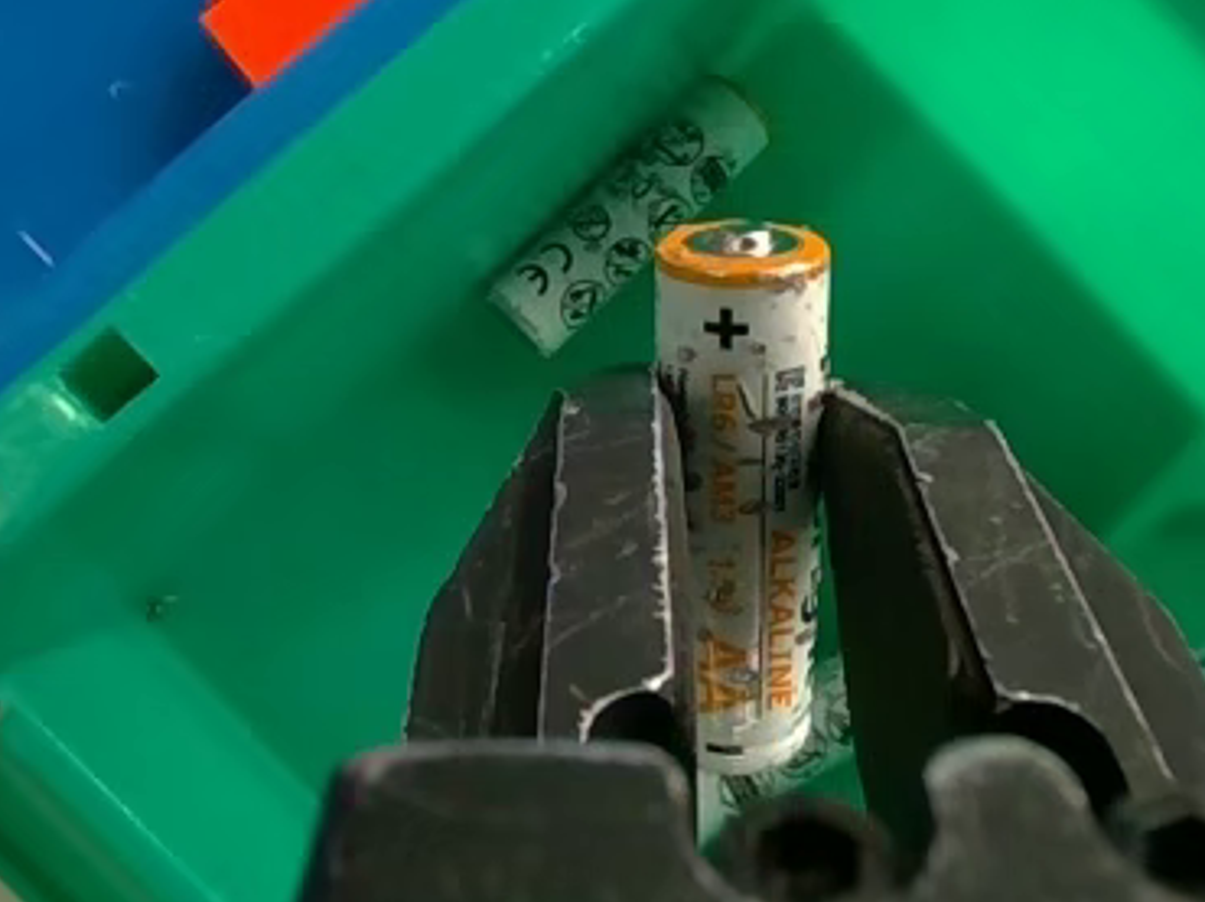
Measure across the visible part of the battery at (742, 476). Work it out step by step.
Real size ≈ 5.1 cm
Opposite edges: (742, 219), (742, 783)
Apparent size = 783 - 219 = 564 px
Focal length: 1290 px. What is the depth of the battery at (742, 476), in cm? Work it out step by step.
Distance = focal length · real size / apparent size = 1290 · 5.1 / 564 = 11.7 cm
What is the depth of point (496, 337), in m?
0.20
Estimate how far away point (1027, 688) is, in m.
0.07
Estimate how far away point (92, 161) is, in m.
0.20
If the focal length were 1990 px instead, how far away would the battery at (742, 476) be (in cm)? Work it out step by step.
Distance = focal length · real size / apparent size = 1990 · 5.1 / 564 = 18.0 cm
